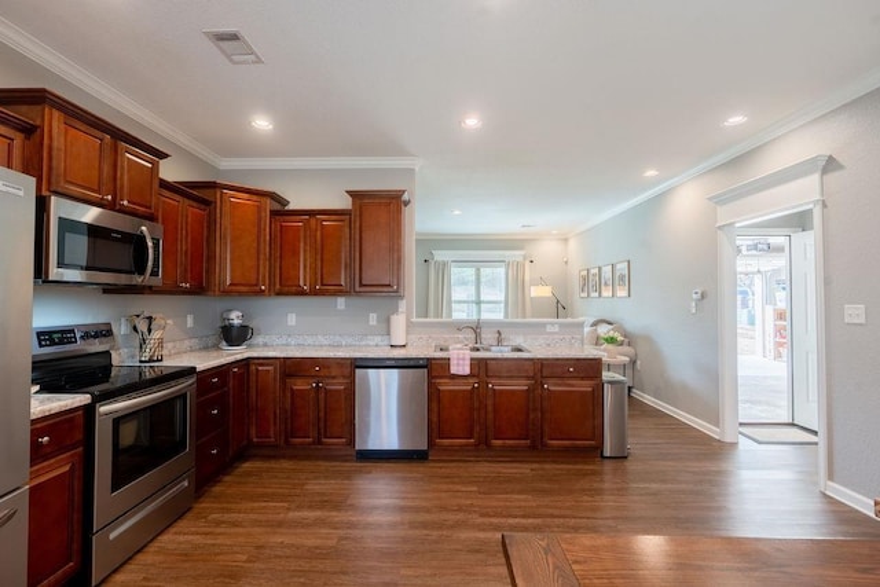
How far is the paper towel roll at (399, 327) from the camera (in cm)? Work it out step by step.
Edge pixels: (398, 312), (398, 347)
Actual size ≈ 32.9 cm
Size in the image = 347 - 312 = 35 px
Focal length ≈ 430 px
Distance = focal length × actual size / size in the image = 430 × 32.9 / 35 = 404.2 cm
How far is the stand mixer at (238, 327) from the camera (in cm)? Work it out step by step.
Edge pixels: (236, 309), (236, 348)
Actual size ≈ 34.3 cm
Size in the image = 348 - 309 = 39 px
Distance = focal length × actual size / size in the image = 430 × 34.3 / 39 = 378.2 cm
